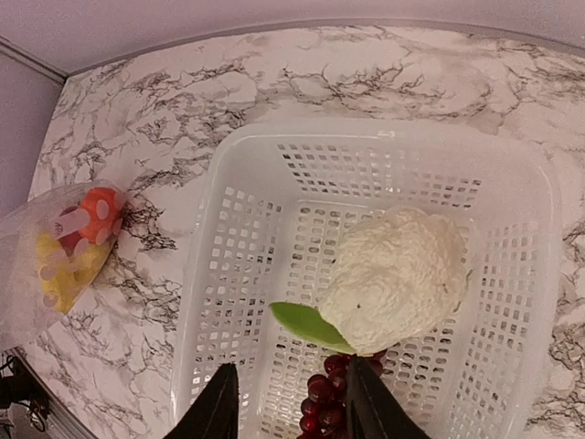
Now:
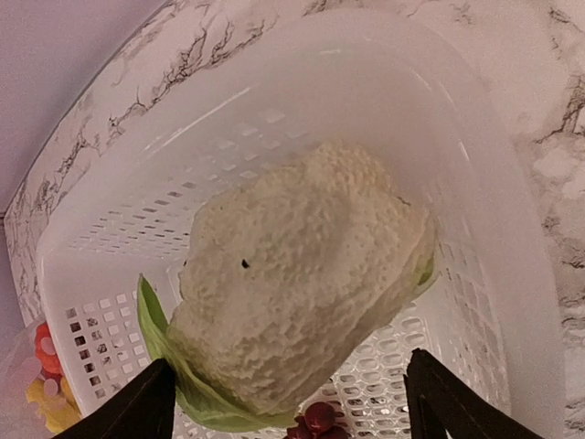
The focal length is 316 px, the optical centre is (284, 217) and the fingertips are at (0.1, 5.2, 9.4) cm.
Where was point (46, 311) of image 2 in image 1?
[211, 178]
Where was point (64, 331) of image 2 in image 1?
[217, 201]
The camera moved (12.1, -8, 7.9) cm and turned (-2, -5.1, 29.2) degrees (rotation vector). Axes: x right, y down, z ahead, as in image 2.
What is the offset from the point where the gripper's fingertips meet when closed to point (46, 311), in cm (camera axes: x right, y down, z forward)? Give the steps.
In image 1: (211, 178)
Lens distortion: too large to triangulate
Depth by eye: about 17.3 cm
Right of the camera: about -17.0 cm
Down from the camera: about 6.7 cm
From the fingertips = (right, down, depth) - fingertips = (-17.0, 6.7, 17.3) - (0.1, 5.2, 9.4) = (-17.1, 1.5, 7.9) cm
If I closed now, would that point be between the fingertips? no
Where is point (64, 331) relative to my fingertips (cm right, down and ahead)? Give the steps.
In image 1: (217, 201)
Lens distortion: too large to triangulate
Depth by eye: about 17.4 cm
Right of the camera: about -15.5 cm
Down from the camera: about 8.0 cm
From the fingertips = (right, down, depth) - fingertips = (-15.5, 8.0, 17.4) - (0.1, 5.2, 9.4) = (-15.6, 2.8, 8.0) cm
If I closed now, would that point be between the fingertips? no
